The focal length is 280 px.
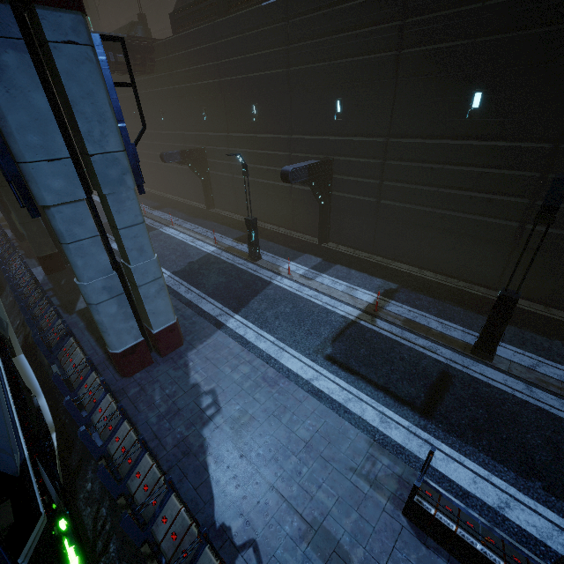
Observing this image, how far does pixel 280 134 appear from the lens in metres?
17.5

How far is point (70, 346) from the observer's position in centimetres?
969

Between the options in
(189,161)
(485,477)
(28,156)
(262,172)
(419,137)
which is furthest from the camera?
(189,161)

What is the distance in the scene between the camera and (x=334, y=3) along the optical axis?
40.3 ft

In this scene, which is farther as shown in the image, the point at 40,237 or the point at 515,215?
the point at 40,237

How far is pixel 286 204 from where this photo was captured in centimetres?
1922

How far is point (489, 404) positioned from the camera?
7957 mm

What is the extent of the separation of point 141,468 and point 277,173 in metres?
16.8

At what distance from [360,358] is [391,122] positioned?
10.7 metres

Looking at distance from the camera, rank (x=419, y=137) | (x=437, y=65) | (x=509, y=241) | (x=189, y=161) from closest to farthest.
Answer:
(x=437, y=65) < (x=509, y=241) < (x=419, y=137) < (x=189, y=161)

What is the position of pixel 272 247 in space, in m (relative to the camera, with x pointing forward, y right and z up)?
(17.53, -0.58, 2.16)

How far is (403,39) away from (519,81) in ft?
15.0

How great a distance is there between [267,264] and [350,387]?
28.2 ft

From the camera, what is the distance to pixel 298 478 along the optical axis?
21.5ft

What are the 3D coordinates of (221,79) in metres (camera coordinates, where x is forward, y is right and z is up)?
(18.39, -3.94, 13.19)

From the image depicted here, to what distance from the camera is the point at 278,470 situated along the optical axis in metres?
6.72

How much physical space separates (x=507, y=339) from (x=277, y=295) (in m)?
8.86

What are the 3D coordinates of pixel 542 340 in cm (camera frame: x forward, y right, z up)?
(994, 918, -207)

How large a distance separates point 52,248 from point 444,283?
20118 mm

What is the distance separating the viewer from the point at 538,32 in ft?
28.8

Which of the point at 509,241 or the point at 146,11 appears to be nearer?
the point at 509,241

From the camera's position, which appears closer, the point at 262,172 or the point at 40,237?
the point at 40,237

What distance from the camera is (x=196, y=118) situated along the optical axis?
2198cm
